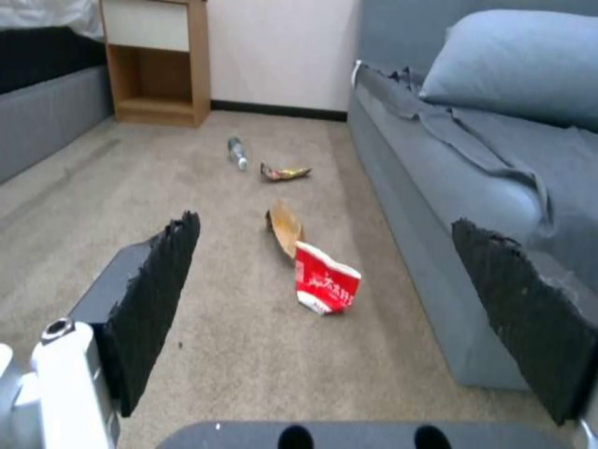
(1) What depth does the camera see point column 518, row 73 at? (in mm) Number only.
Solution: 700
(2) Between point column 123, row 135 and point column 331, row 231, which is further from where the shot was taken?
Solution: point column 123, row 135
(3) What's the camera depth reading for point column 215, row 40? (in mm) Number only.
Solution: 1701
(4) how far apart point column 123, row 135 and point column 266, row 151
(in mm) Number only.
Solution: 659
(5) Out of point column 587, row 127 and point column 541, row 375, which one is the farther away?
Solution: point column 587, row 127
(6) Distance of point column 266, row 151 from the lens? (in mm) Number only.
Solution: 1381
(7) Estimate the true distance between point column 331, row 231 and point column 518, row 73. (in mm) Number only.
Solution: 552
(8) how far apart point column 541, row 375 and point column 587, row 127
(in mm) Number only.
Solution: 851
